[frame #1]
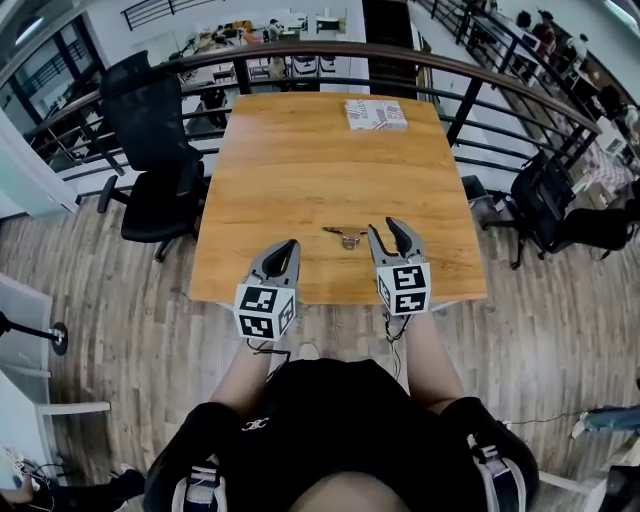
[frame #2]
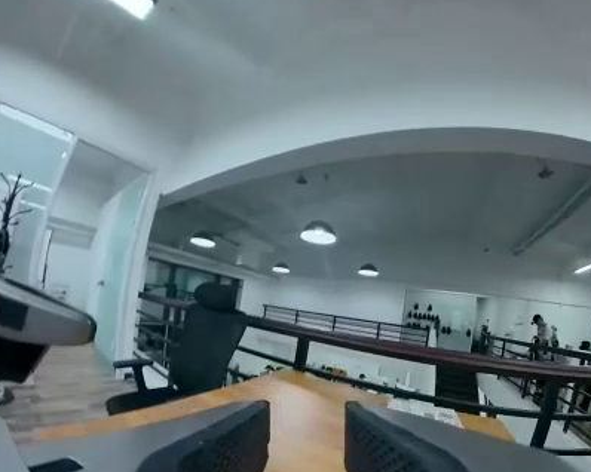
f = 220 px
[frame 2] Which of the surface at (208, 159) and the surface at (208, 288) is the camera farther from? the surface at (208, 159)
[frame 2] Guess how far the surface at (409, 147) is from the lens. 1.49 metres
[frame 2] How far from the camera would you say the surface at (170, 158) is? 2.98 metres
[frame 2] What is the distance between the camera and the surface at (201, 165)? 2.57 metres
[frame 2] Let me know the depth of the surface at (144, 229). 2.62 metres
